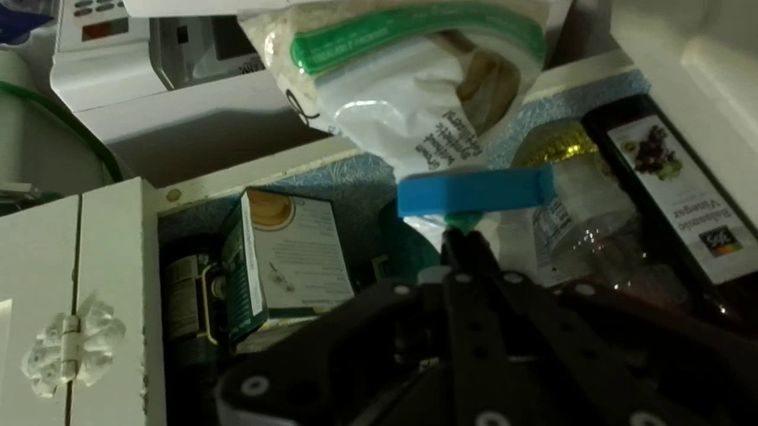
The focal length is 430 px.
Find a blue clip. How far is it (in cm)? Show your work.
Pixel: (474, 192)
Edges: (398, 200), (552, 184)
Span in the image = √((552 − 398)² + (200 − 184)²) = 155 px
Physical span ≈ 5.4 cm
Distance = focal length × physical span / span in the image = 430 × 5.4 / 155 = 15.0 cm
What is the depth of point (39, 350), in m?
0.27
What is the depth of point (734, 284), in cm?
30.9
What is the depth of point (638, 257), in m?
0.34
